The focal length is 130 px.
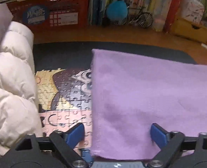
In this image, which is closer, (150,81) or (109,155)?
(109,155)

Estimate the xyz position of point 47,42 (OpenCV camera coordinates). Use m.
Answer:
(-0.156, -0.117, 0.331)

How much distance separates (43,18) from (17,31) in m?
0.25

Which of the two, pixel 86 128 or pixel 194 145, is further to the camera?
pixel 86 128

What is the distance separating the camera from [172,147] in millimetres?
71

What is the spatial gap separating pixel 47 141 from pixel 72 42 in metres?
0.30

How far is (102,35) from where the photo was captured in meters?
0.38

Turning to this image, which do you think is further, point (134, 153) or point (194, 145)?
point (134, 153)

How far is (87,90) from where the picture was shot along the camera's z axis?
211 mm

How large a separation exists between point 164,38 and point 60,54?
37.9 centimetres

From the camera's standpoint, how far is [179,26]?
46.7 cm

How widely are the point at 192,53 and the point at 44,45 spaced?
48.5 cm

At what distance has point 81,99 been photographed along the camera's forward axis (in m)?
0.20

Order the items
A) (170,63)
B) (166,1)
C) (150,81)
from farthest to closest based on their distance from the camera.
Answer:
(166,1)
(170,63)
(150,81)

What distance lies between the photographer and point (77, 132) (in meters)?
0.12

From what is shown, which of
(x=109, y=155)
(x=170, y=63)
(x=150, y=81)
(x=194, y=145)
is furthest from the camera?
(x=170, y=63)

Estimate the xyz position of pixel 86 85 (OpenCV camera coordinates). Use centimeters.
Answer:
(-2.8, 0.3, 21.8)

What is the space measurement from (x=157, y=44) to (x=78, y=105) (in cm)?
33.2

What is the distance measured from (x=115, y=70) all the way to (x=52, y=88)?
0.353 feet

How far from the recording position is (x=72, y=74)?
0.778 ft

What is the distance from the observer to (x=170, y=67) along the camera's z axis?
0.828 ft

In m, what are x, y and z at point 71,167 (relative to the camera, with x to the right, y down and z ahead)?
(-0.018, 0.042, 0.057)

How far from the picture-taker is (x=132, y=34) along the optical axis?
0.42 m
